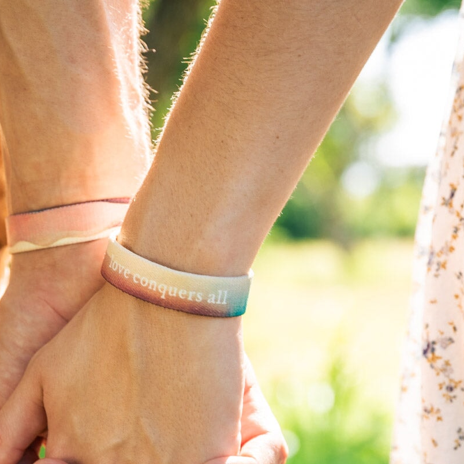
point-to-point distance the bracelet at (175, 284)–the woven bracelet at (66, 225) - 76 millimeters
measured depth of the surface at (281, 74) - 433 millimeters
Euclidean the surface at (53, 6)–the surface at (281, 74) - 116 millimeters
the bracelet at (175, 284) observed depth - 452 millimeters
